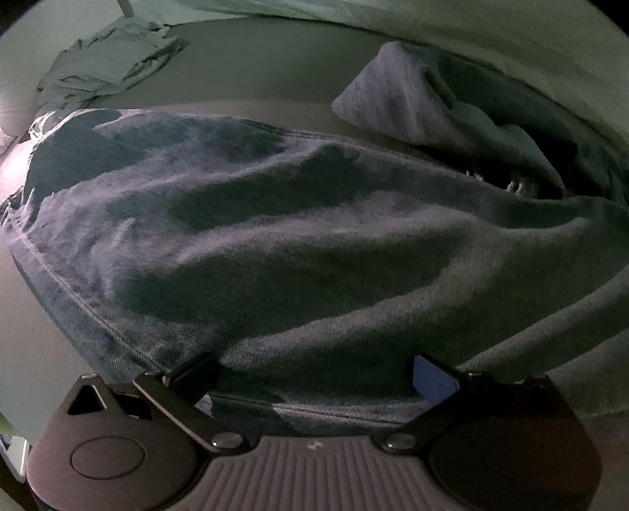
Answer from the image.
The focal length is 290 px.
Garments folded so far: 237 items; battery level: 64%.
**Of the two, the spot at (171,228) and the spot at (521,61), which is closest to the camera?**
Of the spot at (171,228) and the spot at (521,61), the lower depth value goes to the spot at (171,228).

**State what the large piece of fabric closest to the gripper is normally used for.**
Being worn as clothing

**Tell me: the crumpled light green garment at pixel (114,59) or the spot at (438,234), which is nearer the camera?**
Of the crumpled light green garment at pixel (114,59) and the spot at (438,234), the shallower in depth is the spot at (438,234).

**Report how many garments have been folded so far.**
So far, 237 items have been folded.

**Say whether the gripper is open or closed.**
Open

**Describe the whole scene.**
A large piece of blue-grey denim with visible stitched seams lies spread across a pale surface in front of a dark gripper. Behind it are a bunched-up dark cloth on the right and a small crumpled greenish cloth at the upper left. A pale, light-coloured fabric runs along the top of the view.

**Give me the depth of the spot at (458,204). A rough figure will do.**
The distance between the lens and the spot at (458,204) is 15 cm.

